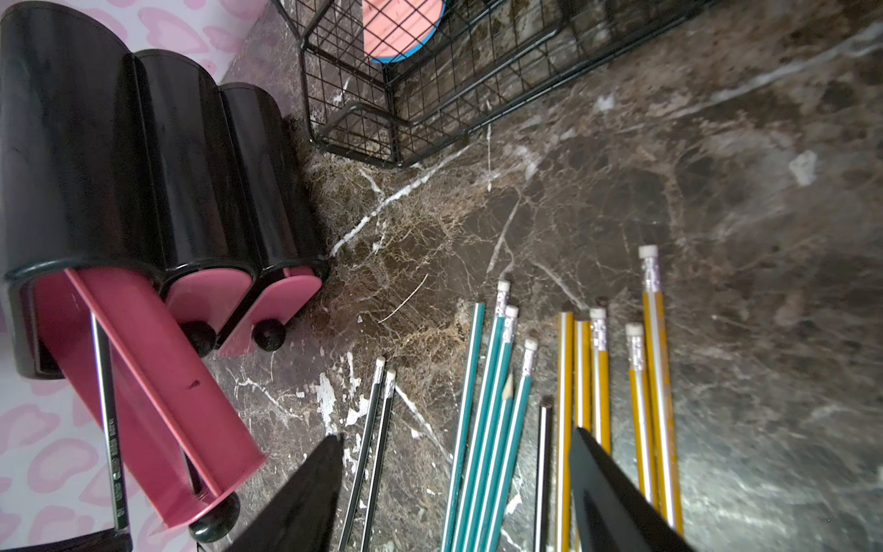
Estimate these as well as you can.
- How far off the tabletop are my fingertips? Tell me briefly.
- The tips are 9.7 centimetres up.
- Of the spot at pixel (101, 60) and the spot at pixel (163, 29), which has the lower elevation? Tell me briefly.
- It's the spot at pixel (163, 29).
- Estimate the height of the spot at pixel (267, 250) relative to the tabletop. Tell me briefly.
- Its height is 5.9 centimetres.
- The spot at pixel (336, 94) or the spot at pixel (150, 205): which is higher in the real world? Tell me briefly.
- It's the spot at pixel (150, 205).
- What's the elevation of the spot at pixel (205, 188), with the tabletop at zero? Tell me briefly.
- It's 9.5 centimetres up.
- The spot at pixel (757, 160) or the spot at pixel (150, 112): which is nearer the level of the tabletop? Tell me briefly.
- The spot at pixel (757, 160) is lower.
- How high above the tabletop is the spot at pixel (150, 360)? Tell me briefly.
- Its height is 13.7 centimetres.
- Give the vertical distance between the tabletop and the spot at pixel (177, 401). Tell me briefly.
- It's 12.8 centimetres up.
